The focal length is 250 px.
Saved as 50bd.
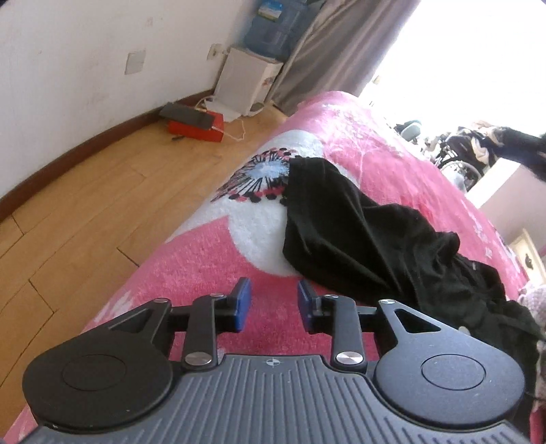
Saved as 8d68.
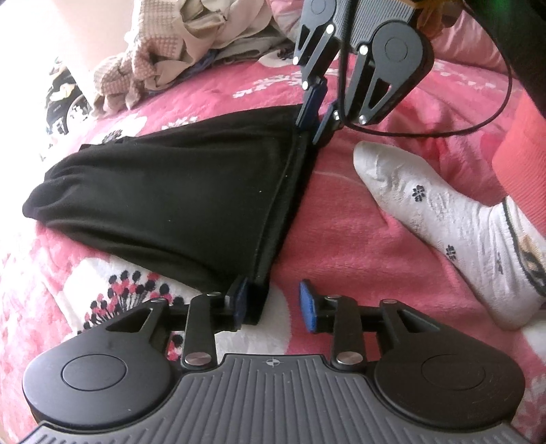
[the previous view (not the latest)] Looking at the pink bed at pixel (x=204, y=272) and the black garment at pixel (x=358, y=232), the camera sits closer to the pink bed.
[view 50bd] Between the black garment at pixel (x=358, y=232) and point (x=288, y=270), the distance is 3 inches.
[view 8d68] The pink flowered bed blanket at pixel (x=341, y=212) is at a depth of 8 inches.
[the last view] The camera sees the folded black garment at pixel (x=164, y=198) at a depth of 10 inches.
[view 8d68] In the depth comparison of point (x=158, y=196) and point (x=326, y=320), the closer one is point (x=326, y=320).
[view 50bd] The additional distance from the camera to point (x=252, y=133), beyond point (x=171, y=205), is 19 inches.
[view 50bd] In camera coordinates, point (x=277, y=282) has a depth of 7 inches.
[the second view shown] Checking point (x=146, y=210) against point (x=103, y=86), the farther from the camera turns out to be point (x=103, y=86).
